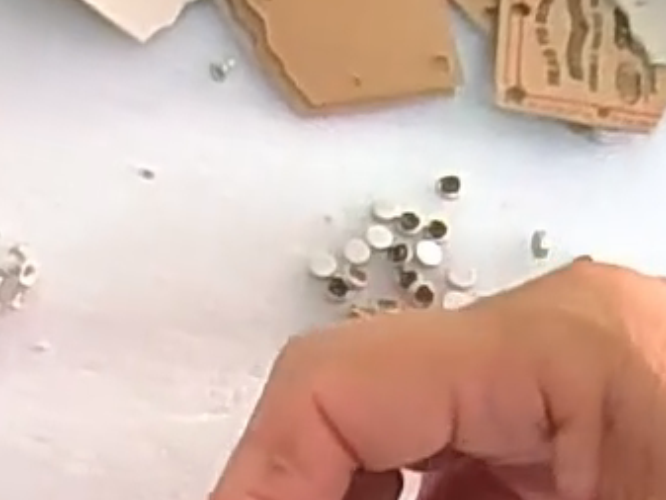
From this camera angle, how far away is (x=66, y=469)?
0.911 ft

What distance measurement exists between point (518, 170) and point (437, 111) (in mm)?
27

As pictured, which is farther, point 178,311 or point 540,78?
point 540,78

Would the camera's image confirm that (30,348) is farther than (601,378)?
Yes

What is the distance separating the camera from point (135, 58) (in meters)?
0.331

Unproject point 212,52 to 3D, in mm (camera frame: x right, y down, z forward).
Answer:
(-33, -54, 332)

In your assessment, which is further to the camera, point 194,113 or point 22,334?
point 194,113

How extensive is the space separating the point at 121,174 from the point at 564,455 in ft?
0.560

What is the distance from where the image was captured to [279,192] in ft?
1.034

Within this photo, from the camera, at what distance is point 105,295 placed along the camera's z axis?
11.71 inches

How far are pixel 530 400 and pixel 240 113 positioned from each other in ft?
0.557

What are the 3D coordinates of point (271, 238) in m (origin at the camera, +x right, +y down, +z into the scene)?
(-0.016, -0.003, 0.308)

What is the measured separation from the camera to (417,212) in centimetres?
31.3

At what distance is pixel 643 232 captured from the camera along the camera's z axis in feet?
1.025

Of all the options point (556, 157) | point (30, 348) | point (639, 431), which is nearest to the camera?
point (639, 431)

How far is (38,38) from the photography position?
331 mm

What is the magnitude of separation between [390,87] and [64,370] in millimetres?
116

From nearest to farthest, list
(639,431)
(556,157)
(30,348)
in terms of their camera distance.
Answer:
(639,431) < (30,348) < (556,157)

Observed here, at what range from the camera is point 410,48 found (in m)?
0.336

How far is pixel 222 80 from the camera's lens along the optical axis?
330mm

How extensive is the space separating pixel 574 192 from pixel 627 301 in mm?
146

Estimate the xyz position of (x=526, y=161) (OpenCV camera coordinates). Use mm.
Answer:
(50, -23, 324)
